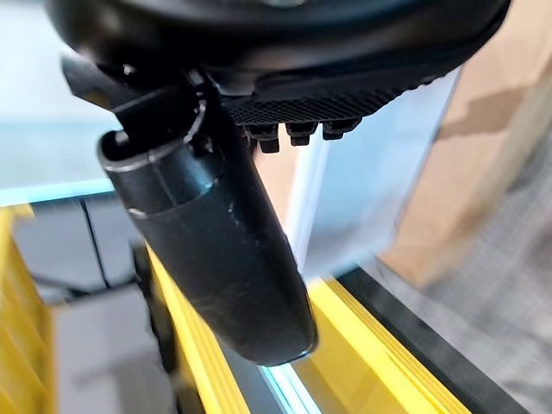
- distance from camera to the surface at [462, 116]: 44.8 cm
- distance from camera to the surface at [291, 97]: 6.3 cm
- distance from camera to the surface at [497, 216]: 56.7 cm
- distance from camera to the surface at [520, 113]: 40.3 cm
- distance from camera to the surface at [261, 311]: 7.8 cm
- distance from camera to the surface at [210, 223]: 6.1 cm
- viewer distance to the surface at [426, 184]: 51.6 cm
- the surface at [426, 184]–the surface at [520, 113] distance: 17.1 cm
